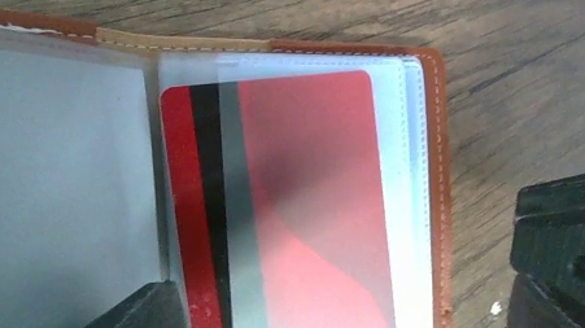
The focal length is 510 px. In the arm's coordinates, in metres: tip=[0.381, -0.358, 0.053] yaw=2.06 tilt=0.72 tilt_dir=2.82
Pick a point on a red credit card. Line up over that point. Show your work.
Red credit card: pixel (274, 158)
Going straight down, the gripper lands at: (276, 274)
Offset right in the image ≈ -0.001 m
Offset up in the image ≈ 0.028 m
Image right, in the arm's axes = (cos(yaw), sin(yaw)) = (cos(2.06), sin(2.06)) = (-0.470, 0.883)
Image up, in the arm's axes = (-sin(yaw), cos(yaw)) = (-0.883, -0.470)
Move = offset right * image right + offset up * image up = -0.001 * (-0.470, 0.883) + 0.028 * (-0.883, -0.470) = (-0.024, -0.014) m
Target = tip + move = (0.381, -0.358) + (-0.024, -0.014) = (0.357, -0.372) m
Length of the move = sqrt((-0.024)^2 + (-0.014)^2) = 0.028 m
Lined up already (within 0.02 m)? 0.028 >= 0.02, so no
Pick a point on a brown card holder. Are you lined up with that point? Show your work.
Brown card holder: pixel (77, 30)
Going straight down, the gripper lands at: (276, 274)
Offset right in the image ≈ -0.043 m
Offset up in the image ≈ 0.056 m
Image right, in the arm's axes = (cos(yaw), sin(yaw)) = (cos(2.06), sin(2.06)) = (-0.470, 0.883)
Image up, in the arm's axes = (-sin(yaw), cos(yaw)) = (-0.883, -0.470)
Move = offset right * image right + offset up * image up = -0.043 * (-0.470, 0.883) + 0.056 * (-0.883, -0.470) = (-0.029, -0.064) m
Target = tip + move = (0.381, -0.358) + (-0.029, -0.064) = (0.352, -0.422) m
Length of the move = sqrt((-0.029)^2 + (-0.064)^2) = 0.070 m
Lined up (within 0.02 m)? 0.070 >= 0.02, so no
